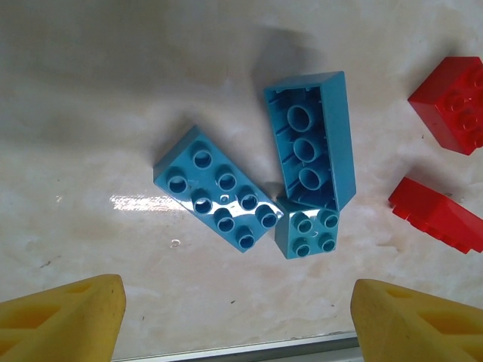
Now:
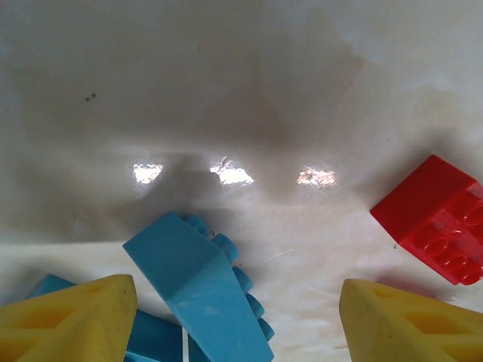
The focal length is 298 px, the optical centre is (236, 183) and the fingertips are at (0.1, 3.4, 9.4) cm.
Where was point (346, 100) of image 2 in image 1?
[397, 8]
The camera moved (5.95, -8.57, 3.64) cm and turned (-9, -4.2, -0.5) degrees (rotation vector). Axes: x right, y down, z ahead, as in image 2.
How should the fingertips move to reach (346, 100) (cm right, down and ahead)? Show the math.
Match in image 1: (397, 8)
Lens distortion: small
Without the rotation = (397, 8) rotated by (9, 4.2, 0.5) degrees = (450, -71)
Shift in y = -71 - 100 = -171 px
Pixels from centre = -71 - 183 = -254 px
Depth = (focal length * move down - pixels from centre * move ahead) / shift = (298 * (-8.57) - (-254) * 3.64) / (-171) = (-2553.86 - (-924.56)) / (-171) = -1629.3 / (-171) = 9.5 cm
Right of the camera = (x - centre x) * depth / focal length = (346 - 236) * 9.5 / 298 = 3.5 cm
Down from the camera = (y - centre y) * depth / focal length = (100 - 183) * 9.5 / 298 = -2.6 cm
Offset = (right, down, depth) - fingertips = (3.5, -2.6, 9.5) - (0.1, 3.4, 9.4) = (3.4, -6.0, 0.1) cm
Would the fingertips close on that exact spot? no
